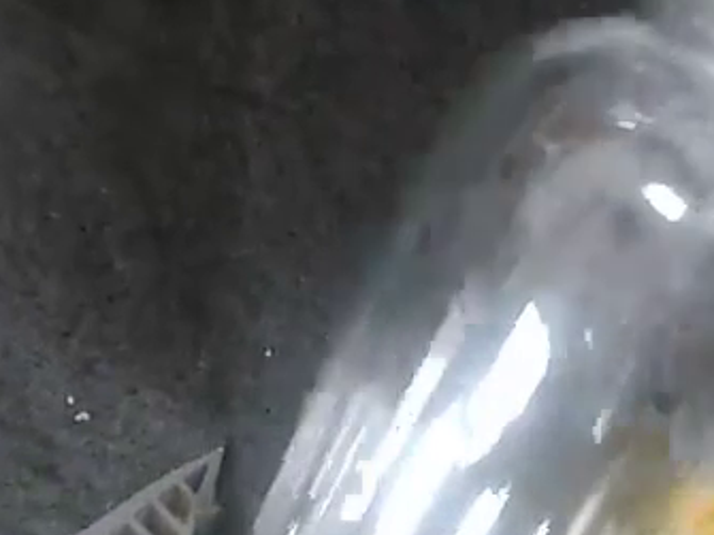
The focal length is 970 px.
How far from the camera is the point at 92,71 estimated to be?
0.124 meters

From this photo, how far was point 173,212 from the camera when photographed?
12.9 centimetres

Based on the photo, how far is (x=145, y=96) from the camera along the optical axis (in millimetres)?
125

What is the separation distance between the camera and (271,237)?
0.426 ft

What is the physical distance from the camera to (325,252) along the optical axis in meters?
0.129

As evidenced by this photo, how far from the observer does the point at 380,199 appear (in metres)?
0.125

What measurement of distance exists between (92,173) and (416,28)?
46mm

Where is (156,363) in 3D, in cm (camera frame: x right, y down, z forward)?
(-2.9, 1.4, 13.7)

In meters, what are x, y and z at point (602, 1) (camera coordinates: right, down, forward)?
(0.029, -0.031, 0.117)

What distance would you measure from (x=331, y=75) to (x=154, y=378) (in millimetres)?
50

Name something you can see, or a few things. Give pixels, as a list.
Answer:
- bottle [597,271]

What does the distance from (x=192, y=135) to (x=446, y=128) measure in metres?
0.032

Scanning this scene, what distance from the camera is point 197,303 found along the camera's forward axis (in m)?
0.134

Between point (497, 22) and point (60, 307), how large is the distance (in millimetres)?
70

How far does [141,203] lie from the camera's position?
12.9 centimetres
